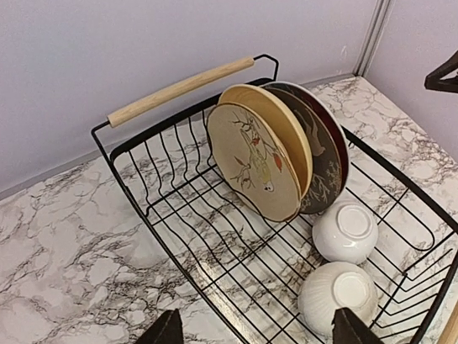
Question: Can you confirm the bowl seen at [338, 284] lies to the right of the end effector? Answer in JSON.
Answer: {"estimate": true}

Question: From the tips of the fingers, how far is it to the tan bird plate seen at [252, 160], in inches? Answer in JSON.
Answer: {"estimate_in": 13.3}

